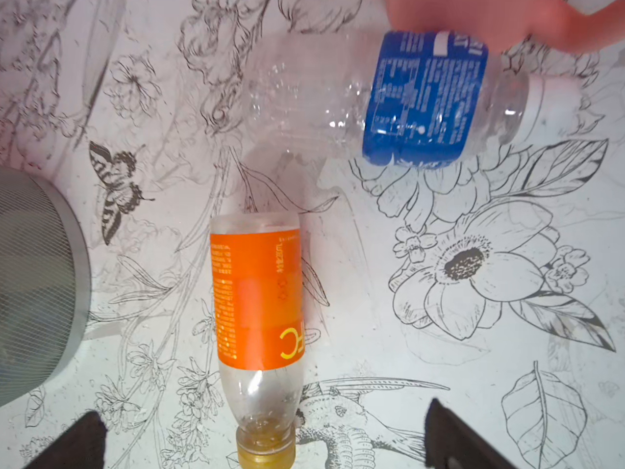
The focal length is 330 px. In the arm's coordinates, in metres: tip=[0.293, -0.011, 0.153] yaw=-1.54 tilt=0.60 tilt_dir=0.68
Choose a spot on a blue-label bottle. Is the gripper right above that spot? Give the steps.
Blue-label bottle: at (421, 97)
Where the gripper would land: (347, 321)
Offset right in the image ~ 0.044 m
Offset up in the image ~ 0.116 m
Image right, in the arm's axes = (cos(yaw), sin(yaw)) = (cos(-1.54), sin(-1.54)) = (0.031, -1.000)
Image up, in the arm's axes = (-sin(yaw), cos(yaw)) = (1.000, 0.031)
Move = offset right * image right + offset up * image up = 0.044 * (0.031, -1.000) + 0.116 * (1.000, 0.031) = (0.117, -0.040) m
Goal = tip + move = (0.293, -0.011) + (0.117, -0.040) = (0.410, -0.051) m
Distance to move = sqrt(0.117**2 + (-0.040)**2) = 0.124 m
Lined up (within 0.02 m)? 0.124 >= 0.02, so no
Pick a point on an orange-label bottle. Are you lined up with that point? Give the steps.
Orange-label bottle: at (257, 301)
Where the gripper would land: (347, 321)
Offset right in the image ~ -0.042 m
Offset up in the image ~ 0.019 m
Image right, in the arm's axes = (cos(yaw), sin(yaw)) = (cos(-1.54), sin(-1.54)) = (0.031, -1.000)
Image up, in the arm's axes = (-sin(yaw), cos(yaw)) = (1.000, 0.031)
Move = offset right * image right + offset up * image up = -0.042 * (0.031, -1.000) + 0.019 * (1.000, 0.031) = (0.018, 0.043) m
Goal = tip + move = (0.293, -0.011) + (0.018, 0.043) = (0.311, 0.032) m
Distance to move = sqrt(0.018**2 + 0.043**2) = 0.047 m
Lined up (within 0.02 m)? 0.047 >= 0.02, so no
